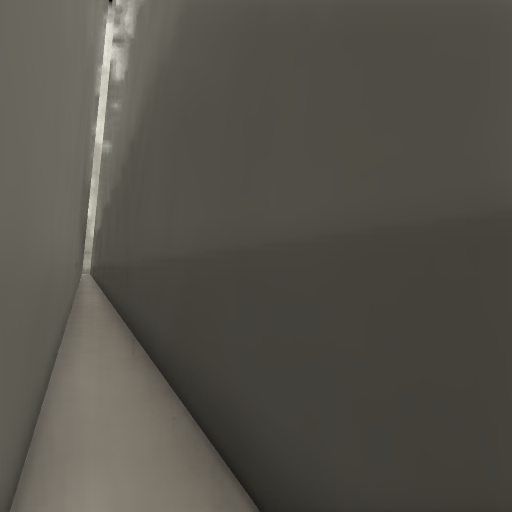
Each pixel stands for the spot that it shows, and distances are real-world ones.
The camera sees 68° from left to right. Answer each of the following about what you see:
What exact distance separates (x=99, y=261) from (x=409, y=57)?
2415 mm

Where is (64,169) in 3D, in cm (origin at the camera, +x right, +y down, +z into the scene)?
(-13.7, -6.2, 27.3)

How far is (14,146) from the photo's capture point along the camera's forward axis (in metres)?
0.098

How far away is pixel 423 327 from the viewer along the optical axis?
0.098 m

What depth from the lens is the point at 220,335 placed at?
0.237 meters

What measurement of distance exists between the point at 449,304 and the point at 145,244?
1.735 feet

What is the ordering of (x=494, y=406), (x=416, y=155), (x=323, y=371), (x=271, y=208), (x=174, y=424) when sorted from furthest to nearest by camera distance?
(x=174, y=424)
(x=271, y=208)
(x=323, y=371)
(x=416, y=155)
(x=494, y=406)

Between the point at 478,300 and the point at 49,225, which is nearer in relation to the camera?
the point at 478,300

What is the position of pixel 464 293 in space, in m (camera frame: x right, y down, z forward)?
(0.049, 0.009, 0.089)

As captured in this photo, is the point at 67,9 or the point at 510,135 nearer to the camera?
the point at 510,135

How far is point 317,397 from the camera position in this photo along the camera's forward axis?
0.453 ft

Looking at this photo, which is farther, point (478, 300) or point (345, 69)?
point (345, 69)

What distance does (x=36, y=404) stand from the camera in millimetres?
232

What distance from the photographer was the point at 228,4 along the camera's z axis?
28.6cm

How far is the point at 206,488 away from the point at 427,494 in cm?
12.6

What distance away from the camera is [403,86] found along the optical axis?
0.369ft

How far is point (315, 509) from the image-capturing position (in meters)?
0.133

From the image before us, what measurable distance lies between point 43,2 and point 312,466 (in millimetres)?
179

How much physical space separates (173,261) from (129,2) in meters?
1.862

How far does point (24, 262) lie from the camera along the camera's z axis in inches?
5.22

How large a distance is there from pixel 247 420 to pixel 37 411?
147 millimetres

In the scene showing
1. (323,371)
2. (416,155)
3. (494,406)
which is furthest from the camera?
(323,371)

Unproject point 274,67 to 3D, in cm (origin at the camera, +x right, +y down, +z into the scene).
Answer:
(1.0, -9.8, 19.9)
